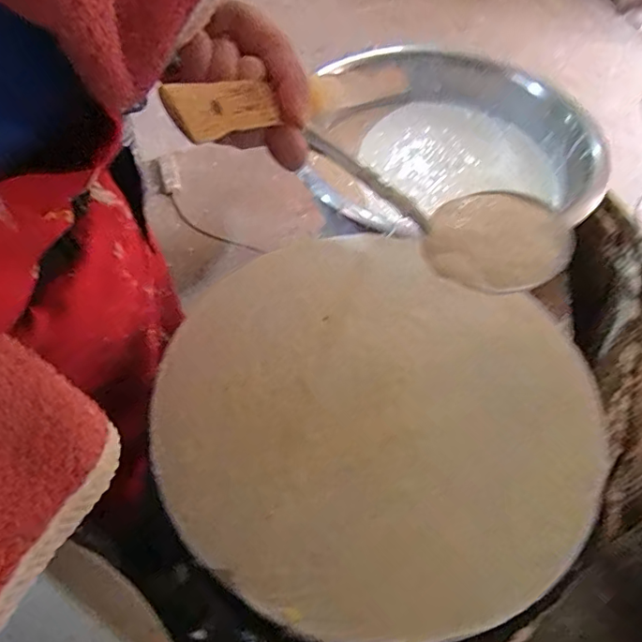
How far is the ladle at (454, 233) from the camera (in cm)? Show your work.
Edge pixels: (166, 82), (543, 286)
True size ≈ 26.3 cm
Size in pixels = √((543 - 166)² + (286 - 82)²) = 429 px
Focal length ≈ 540 px
Distance = focal length · true size / size in pixels = 540 · 26.3 / 429 = 33.1 cm
